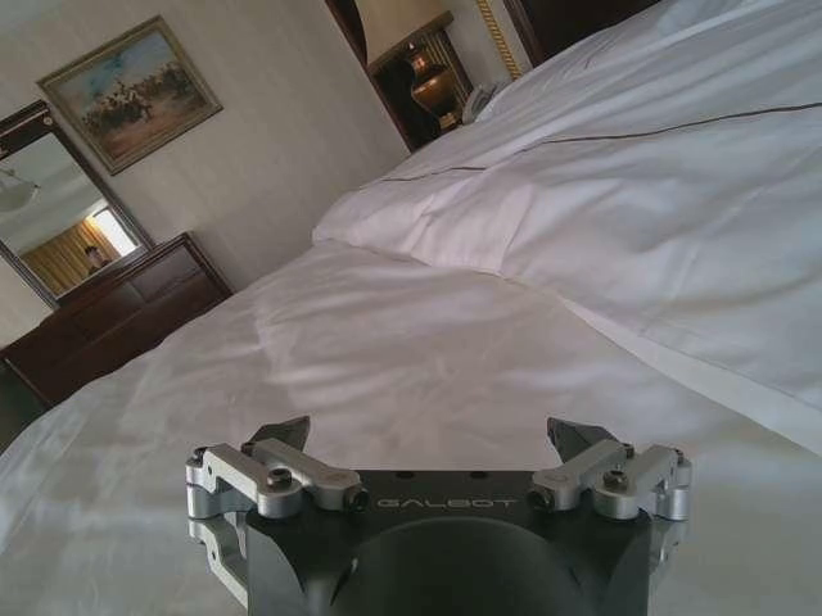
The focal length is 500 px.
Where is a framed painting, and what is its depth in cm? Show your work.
Position in the image: (135, 93)
Edge pixels: (75, 128), (188, 59)
Size in the image = √((188 - 75)² + (128 - 59)²) = 132 px
Physical size ≈ 79.2 cm
Distance = focal length · physical size / size in the image = 500 · 79.2 / 132 = 300.0 cm
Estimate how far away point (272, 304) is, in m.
0.99
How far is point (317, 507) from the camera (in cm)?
12.1
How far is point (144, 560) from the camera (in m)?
0.43
